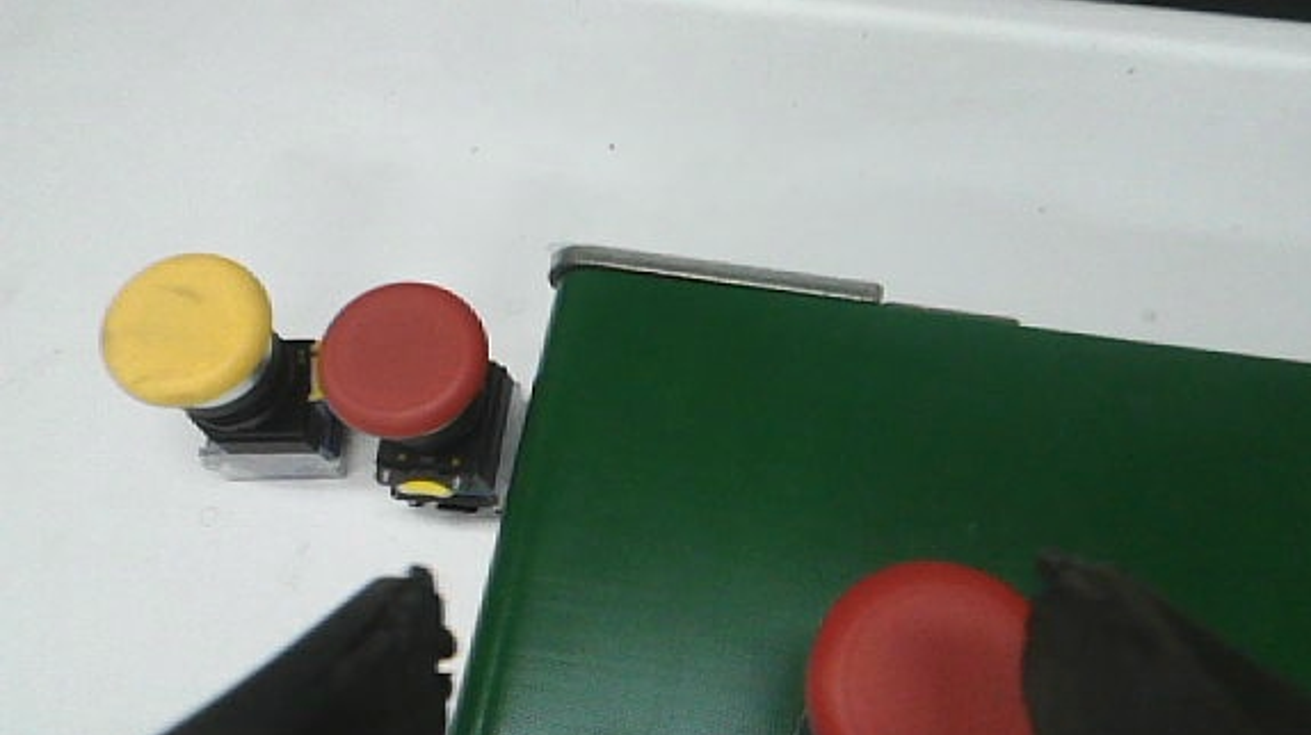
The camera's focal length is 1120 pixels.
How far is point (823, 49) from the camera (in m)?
0.378
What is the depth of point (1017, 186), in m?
0.357
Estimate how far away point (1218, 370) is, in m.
0.257
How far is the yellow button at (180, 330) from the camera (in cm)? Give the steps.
Real size ≈ 3.7 cm
Edge pixels: (103, 330), (270, 330)
Size in the image = 270 − 103 = 167 px
Depth = focal length × real size / size in the image = 1120 × 3.7 / 167 = 24.8 cm
